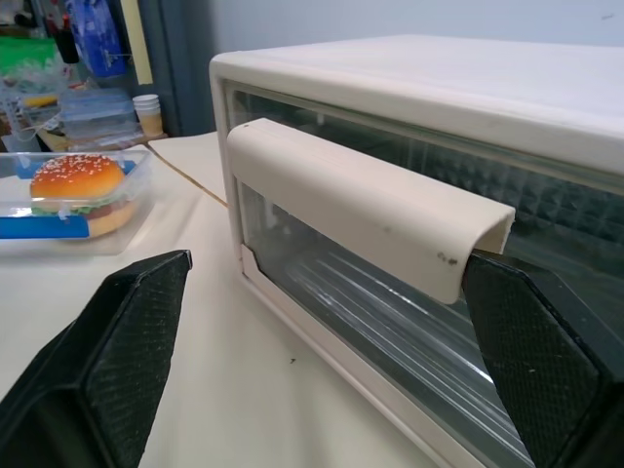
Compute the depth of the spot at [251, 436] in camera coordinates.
The spot at [251, 436] sits about 22.0 centimetres away.
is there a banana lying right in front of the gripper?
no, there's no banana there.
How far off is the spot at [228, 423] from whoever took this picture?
Close to 22.8 centimetres.
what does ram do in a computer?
it temporarily holds the data and programs the computer is using so they can be reached quickly.
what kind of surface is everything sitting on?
a plain off-white tabletop
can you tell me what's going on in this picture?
a black two-fingered gripper is reaching toward the front of a white appliance with a glass door, with some food in a clear box and other clutter in the background.
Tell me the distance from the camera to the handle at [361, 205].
Depth: 12.6 centimetres.
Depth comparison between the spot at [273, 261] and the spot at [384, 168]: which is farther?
The spot at [273, 261] is further.
